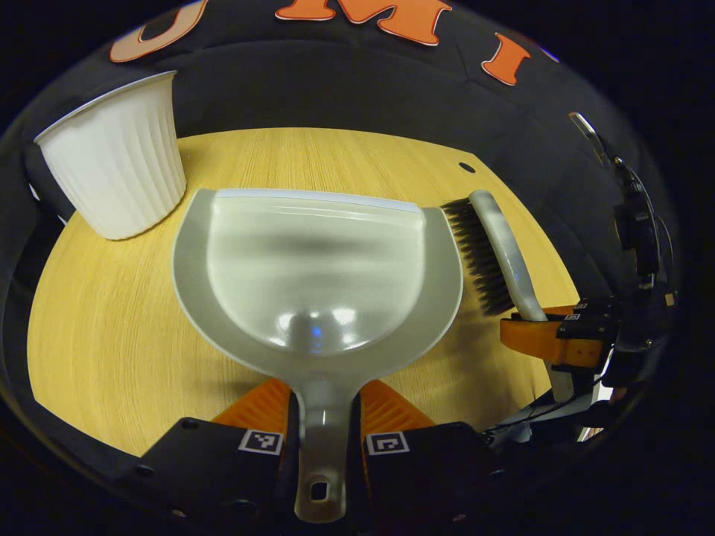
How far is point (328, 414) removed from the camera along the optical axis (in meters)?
0.090

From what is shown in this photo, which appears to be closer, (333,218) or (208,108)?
(333,218)

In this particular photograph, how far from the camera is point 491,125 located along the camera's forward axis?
44.3 centimetres

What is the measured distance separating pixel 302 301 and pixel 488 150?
67.7 centimetres

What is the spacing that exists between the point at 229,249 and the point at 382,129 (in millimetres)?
452

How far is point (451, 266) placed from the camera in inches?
6.54

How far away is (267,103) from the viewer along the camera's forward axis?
0.306 meters

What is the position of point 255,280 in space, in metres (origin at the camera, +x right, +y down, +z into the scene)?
(-0.071, 0.010, 0.155)

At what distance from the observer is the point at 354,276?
0.571 feet

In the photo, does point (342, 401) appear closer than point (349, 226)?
Yes

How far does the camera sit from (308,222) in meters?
0.169

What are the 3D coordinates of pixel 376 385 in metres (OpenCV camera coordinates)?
(0.012, 0.071, 0.113)

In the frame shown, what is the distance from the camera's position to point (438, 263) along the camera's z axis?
0.176 meters

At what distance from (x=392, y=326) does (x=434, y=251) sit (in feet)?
0.243

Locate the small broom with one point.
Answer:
(493, 253)

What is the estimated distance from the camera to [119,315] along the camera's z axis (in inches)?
4.92

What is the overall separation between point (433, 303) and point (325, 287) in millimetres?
78

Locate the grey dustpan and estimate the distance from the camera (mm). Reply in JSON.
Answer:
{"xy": [322, 268], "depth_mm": 170}

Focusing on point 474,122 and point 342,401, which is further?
point 474,122

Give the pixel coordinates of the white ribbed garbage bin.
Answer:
(112, 171)

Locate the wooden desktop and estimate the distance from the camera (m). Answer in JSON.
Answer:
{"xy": [128, 327], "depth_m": 0.124}
